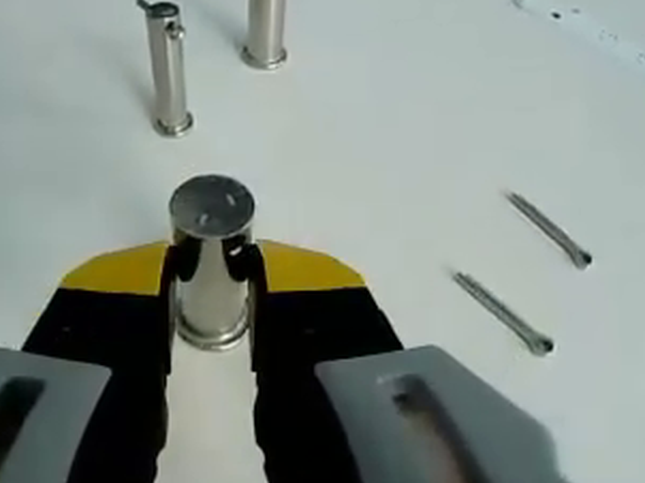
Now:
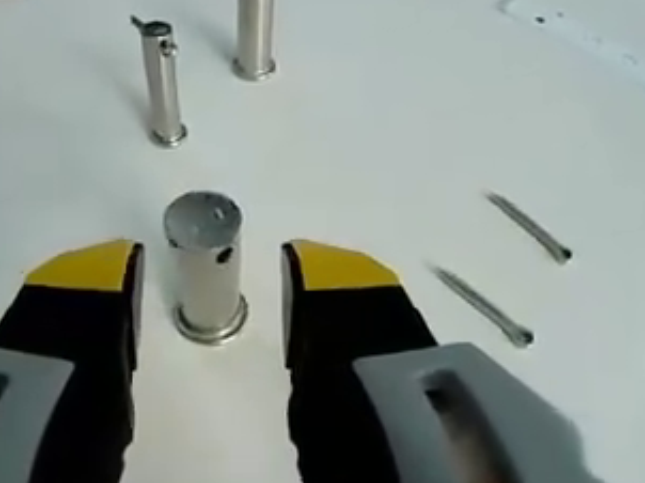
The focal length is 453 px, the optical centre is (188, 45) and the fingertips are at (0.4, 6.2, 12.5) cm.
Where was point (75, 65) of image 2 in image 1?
[80, 49]
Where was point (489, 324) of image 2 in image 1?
[507, 331]
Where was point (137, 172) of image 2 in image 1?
[141, 161]
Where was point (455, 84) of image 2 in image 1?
[470, 78]
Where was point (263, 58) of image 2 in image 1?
[274, 46]
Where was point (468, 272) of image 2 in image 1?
[487, 277]
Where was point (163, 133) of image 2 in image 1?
[167, 122]
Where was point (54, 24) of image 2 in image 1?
[61, 10]
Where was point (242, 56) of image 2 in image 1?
[252, 44]
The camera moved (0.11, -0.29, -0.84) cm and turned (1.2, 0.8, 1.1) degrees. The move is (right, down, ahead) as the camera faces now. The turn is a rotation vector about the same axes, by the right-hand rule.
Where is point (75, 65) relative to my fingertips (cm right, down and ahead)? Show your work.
Same point in image 1: (80, 49)
Lens distortion: small
Without the rotation = (80, 49) rotated by (-1.2, -0.8, -1.1) degrees = (73, 61)
Disparity in y = 61 − 65 = -4 px, too small to triangulate
Estimated depth ≈ 28.3 cm
Right of the camera = (x − centre x) × depth ÷ focal length = (75 − 188) × 28.3 ÷ 453 = -7.1 cm
Down from the camera = (y − centre y) × depth ÷ focal length = (65 − 45) × 28.3 ÷ 453 = 1.2 cm
From the fingertips = (right, down, depth) − fingertips = (-7.1, 1.2, 28.3) − (0.4, 6.2, 12.5) = (-7.5, -5.0, 15.8) cm
Between the fingers? no
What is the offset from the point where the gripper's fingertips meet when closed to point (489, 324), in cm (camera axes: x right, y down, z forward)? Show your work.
Same point in image 1: (507, 331)
Lens distortion: too large to triangulate
Estimated depth ≈ 11.8 cm
Right of the camera ≈ 11.4 cm
Down from the camera ≈ 10.6 cm
From the fingertips = (right, down, depth) − fingertips = (11.4, 10.6, 11.8) − (0.4, 6.2, 12.5) = (11.0, 4.4, -0.7) cm
Between the fingers? no
